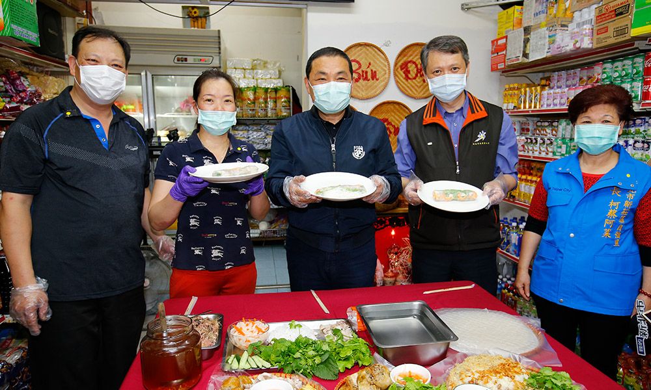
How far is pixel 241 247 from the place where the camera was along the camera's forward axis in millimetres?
2285

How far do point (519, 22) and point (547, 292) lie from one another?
2.95m

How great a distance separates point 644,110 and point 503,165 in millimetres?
1355

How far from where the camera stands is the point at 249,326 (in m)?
1.51

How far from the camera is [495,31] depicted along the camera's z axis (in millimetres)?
4832

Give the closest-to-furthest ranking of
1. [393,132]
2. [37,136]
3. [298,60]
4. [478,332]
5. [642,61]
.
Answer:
[478,332], [37,136], [642,61], [393,132], [298,60]

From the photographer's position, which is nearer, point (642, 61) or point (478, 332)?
point (478, 332)

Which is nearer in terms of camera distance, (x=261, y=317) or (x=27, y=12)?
(x=261, y=317)

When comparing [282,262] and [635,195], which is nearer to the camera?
[635,195]

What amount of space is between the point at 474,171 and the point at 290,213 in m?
1.14

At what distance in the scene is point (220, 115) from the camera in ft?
7.38

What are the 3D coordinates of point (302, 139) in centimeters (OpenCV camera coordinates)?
(-13, -32, 244)

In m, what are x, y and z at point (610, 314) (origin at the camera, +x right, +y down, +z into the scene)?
(1.50, 0.63, 2.21)

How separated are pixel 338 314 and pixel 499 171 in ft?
4.92

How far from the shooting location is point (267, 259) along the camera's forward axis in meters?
6.20

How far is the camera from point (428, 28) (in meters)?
4.72

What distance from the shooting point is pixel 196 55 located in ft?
20.5

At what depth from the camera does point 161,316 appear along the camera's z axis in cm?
123

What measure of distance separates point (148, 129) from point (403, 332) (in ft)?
16.9

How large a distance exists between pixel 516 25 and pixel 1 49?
169 inches

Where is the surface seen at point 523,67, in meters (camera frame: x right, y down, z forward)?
(2.02, -1.31, 4.29)

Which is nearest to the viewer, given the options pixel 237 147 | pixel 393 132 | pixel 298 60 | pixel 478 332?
pixel 478 332

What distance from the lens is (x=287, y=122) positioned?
2.51 m
